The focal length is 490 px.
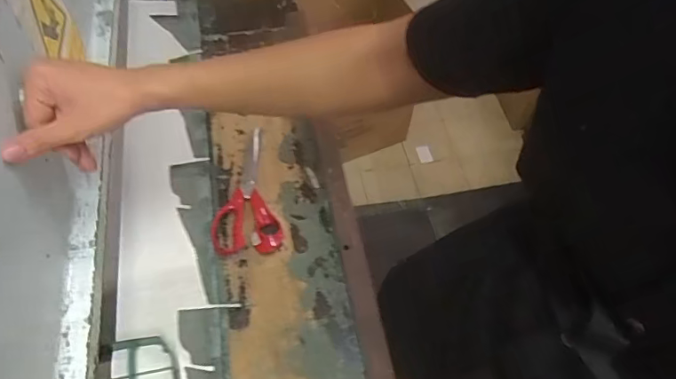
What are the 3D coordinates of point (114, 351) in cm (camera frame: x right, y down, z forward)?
(-23.8, 17.2, 52.7)

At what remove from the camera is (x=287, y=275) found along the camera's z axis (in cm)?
60.8

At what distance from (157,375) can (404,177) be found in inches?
61.36

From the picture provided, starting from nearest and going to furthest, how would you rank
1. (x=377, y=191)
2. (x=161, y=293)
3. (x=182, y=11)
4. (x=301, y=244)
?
(x=161, y=293) → (x=301, y=244) → (x=182, y=11) → (x=377, y=191)

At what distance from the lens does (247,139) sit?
0.73m

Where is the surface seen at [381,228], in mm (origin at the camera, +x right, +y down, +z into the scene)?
(150, 135, 1707)

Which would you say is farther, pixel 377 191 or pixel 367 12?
pixel 377 191

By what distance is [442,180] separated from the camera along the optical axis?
2.01 metres

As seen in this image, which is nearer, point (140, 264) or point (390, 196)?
point (140, 264)

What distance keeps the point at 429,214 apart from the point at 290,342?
4.225 ft

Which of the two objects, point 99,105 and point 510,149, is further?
point 510,149

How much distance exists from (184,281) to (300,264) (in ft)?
0.46

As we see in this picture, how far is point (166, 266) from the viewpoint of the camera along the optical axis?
0.59m

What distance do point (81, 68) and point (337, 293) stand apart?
0.36 meters

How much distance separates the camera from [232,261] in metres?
0.61

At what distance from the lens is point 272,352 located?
556 mm

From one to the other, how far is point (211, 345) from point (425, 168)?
1566 mm

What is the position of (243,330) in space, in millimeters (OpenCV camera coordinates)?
(-108, 162, 567)

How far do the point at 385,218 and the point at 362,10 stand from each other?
74.2 centimetres

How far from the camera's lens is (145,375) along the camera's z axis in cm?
51.8

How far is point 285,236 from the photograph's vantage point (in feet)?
2.08

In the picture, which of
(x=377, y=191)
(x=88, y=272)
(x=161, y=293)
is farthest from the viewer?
(x=377, y=191)

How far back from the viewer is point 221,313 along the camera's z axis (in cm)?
57.3
